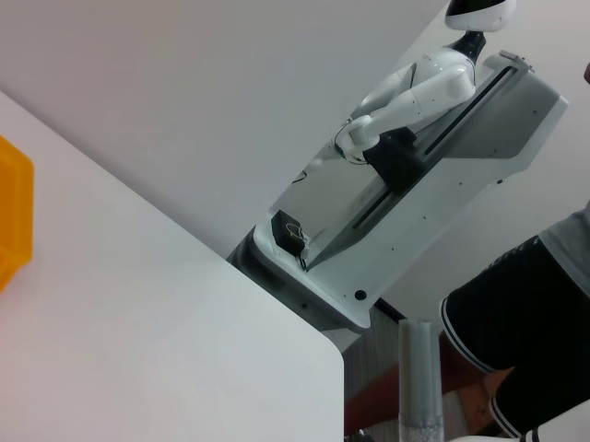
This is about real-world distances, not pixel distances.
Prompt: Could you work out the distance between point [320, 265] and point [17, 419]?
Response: 1.72 m

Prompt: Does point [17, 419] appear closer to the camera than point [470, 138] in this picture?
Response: yes

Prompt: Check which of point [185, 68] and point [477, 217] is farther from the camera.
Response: point [477, 217]

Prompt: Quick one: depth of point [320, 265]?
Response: 2.06 m

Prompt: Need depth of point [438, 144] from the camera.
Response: 1.89 m

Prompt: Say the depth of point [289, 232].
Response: 2.10 m

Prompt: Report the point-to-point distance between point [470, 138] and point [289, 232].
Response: 0.72 m

